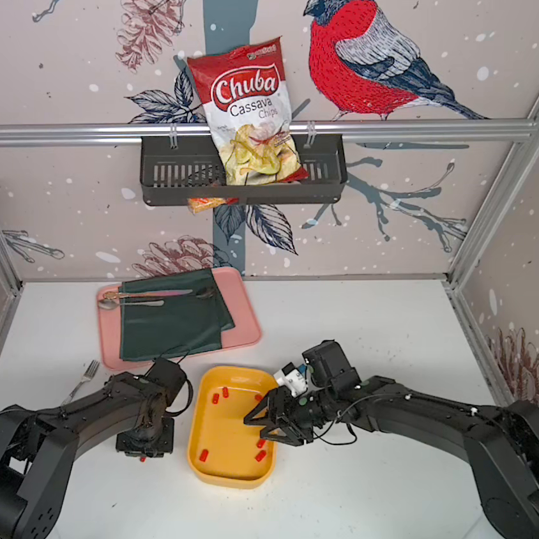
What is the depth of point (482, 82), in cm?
90.6
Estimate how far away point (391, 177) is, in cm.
109.1
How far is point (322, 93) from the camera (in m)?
0.93
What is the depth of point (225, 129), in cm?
86.1
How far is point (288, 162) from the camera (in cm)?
90.9
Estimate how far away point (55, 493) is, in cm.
48.6
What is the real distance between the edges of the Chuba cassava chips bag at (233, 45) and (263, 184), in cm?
24.9
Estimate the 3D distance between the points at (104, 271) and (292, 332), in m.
0.53
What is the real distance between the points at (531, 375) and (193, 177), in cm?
85.9
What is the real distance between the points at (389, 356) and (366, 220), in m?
0.35
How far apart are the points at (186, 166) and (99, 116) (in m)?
0.20
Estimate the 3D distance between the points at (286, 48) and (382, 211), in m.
0.47
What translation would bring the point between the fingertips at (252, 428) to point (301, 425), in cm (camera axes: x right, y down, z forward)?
7.7, -2.3, -7.2
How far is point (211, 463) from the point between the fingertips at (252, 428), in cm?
11.6
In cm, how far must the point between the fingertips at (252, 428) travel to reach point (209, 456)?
11.7
